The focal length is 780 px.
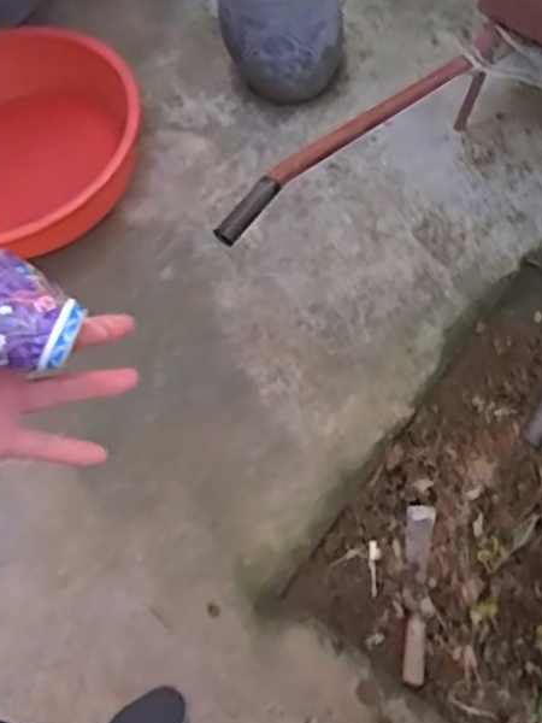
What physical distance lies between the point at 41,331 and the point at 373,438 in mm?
1030

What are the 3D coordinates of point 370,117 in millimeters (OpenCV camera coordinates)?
(165, -407, 1251)

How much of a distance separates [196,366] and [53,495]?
1.075ft

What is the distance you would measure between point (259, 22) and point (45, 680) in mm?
1242

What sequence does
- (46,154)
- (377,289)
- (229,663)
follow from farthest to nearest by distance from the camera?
(46,154) > (377,289) > (229,663)

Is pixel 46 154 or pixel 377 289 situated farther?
pixel 46 154

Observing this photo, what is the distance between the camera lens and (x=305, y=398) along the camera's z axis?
5.000ft

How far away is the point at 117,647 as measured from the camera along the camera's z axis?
4.682ft

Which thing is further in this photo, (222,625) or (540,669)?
(222,625)

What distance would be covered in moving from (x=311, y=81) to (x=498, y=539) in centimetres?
103.1

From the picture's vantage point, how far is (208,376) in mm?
1568

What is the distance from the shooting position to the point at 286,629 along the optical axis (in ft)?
4.524

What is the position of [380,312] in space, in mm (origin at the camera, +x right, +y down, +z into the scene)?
(219, -99, 1542)

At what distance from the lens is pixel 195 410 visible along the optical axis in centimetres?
154.8

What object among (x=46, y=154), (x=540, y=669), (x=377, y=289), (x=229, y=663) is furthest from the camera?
(x=46, y=154)

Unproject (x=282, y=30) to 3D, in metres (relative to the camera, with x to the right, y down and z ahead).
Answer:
(0.021, -0.685, 1.550)

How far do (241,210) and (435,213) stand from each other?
62.3 centimetres

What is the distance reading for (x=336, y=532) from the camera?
55.42 inches

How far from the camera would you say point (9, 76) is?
1810 millimetres

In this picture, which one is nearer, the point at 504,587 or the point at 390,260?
the point at 504,587

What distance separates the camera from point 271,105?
178.6 centimetres

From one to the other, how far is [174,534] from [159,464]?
12.5cm

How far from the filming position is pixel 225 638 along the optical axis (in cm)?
140.0
